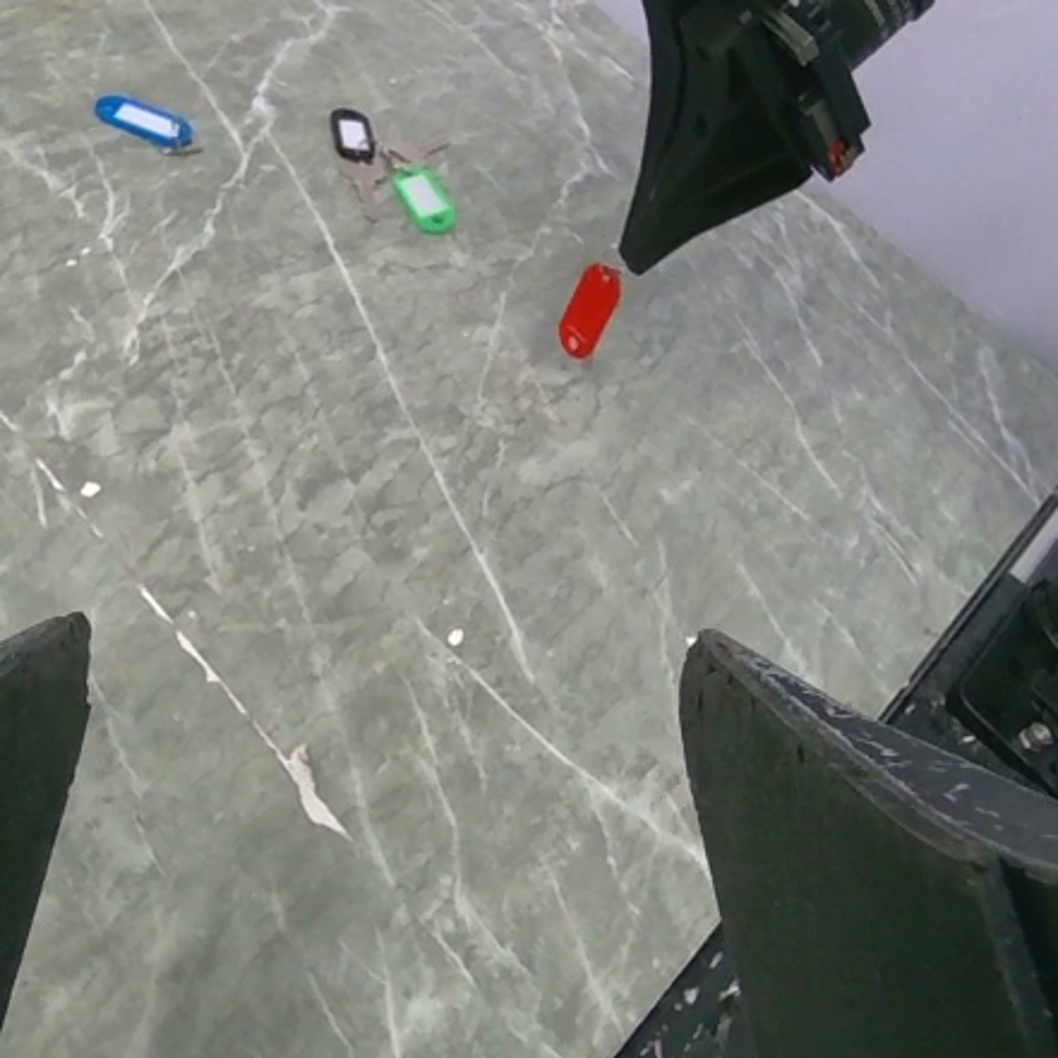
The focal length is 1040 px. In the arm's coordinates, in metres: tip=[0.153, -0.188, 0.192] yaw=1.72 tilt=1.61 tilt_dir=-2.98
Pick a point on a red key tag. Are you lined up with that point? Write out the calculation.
Red key tag: pixel (600, 286)
Going straight down, the gripper lands at: (169, 1005)
Gap right in the image ≈ 0.142 m
Gap up in the image ≈ 0.325 m
Image right, in the arm's axes = (cos(yaw), sin(yaw)) = (cos(1.72), sin(1.72)) = (-0.149, 0.989)
Image up, in the arm's axes = (-sin(yaw), cos(yaw)) = (-0.989, -0.149)
Move = gap right × image right + gap up × image up = 0.142 × (-0.149, 0.989) + 0.325 × (-0.989, -0.149) = (-0.343, 0.092) m
Target = tip + move = (0.153, -0.188) + (-0.343, 0.092) = (-0.190, -0.096) m
Distance to move = √((-0.343)² + 0.092²) = 0.355 m
Lined up (within 0.02 m)? 0.355 ≥ 0.02, so no
